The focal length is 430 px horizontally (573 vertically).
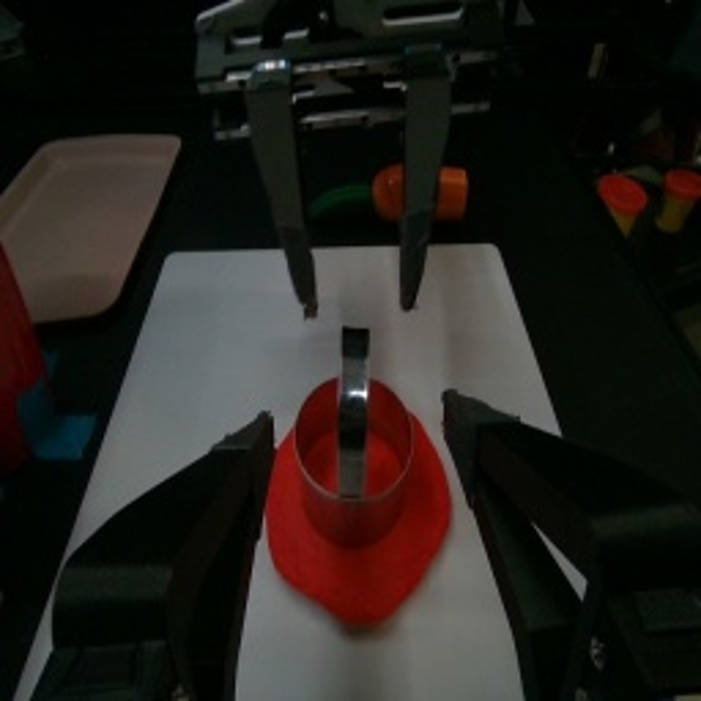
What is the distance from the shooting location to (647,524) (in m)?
0.073

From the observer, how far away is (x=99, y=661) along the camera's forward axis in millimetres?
69

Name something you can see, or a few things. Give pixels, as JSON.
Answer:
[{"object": "white sheet", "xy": [206, 329]}, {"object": "cookie cutter", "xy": [357, 472]}]

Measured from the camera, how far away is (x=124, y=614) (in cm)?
6.9

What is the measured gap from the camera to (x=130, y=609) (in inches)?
2.71

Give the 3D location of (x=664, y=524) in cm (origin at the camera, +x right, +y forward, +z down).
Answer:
(5.4, 7.3, 2.2)

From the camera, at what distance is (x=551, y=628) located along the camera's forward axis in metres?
0.101

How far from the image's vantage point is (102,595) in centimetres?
6.9

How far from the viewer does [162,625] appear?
0.069 meters

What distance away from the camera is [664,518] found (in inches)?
2.89
